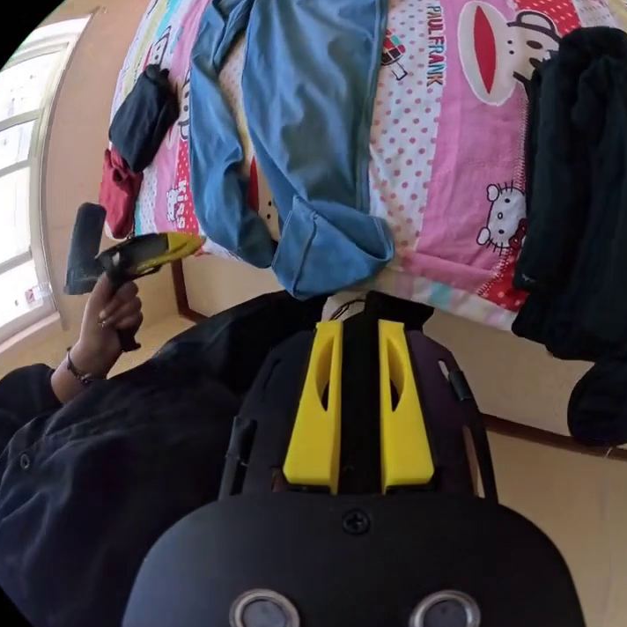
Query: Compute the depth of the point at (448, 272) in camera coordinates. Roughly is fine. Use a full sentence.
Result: The point at (448, 272) sits 10 inches from the camera.
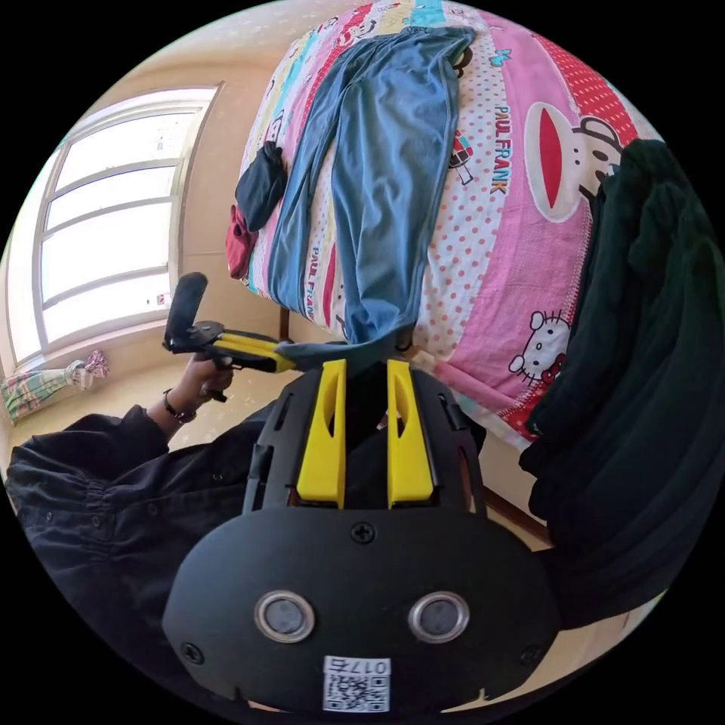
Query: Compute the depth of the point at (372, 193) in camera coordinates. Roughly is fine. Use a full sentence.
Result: The point at (372, 193) sits 10 inches from the camera.
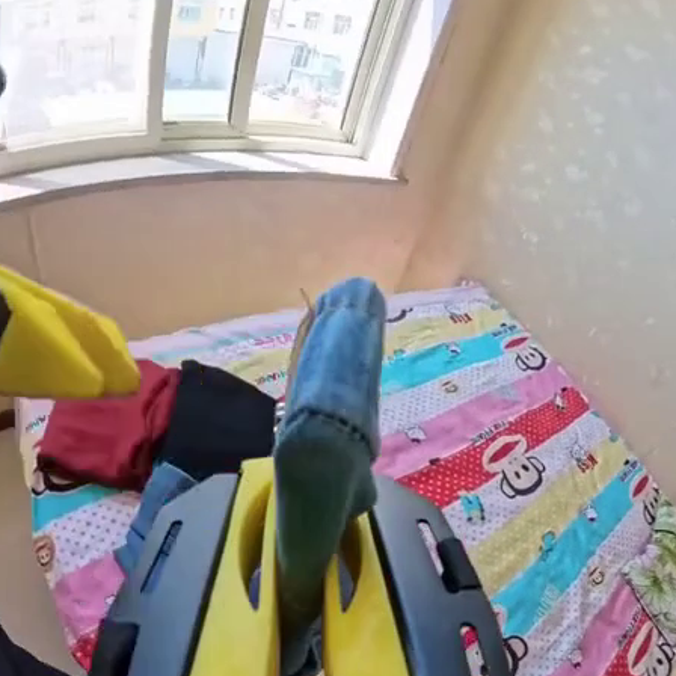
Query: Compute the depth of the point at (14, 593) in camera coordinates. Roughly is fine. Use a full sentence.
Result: The point at (14, 593) sits 37 inches from the camera.
